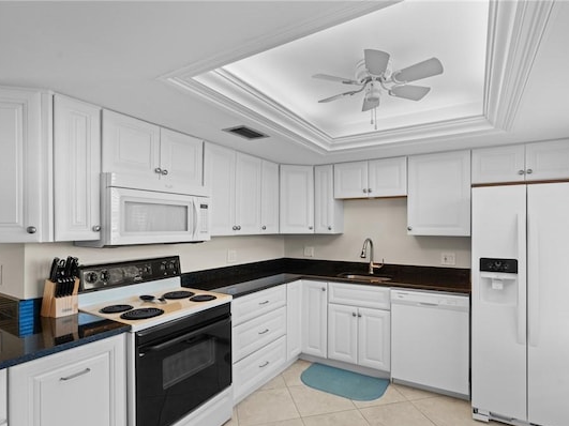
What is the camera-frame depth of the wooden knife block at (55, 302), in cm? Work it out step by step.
Edges: (49, 280), (49, 318)
Actual span parallel to the image plane ≈ 21.3 cm
Span in pixels = 318 - 280 = 38 px
Focal length ≈ 330 px
Depth = focal length · actual span / span in pixels = 330 · 21.3 / 38 = 185.0 cm
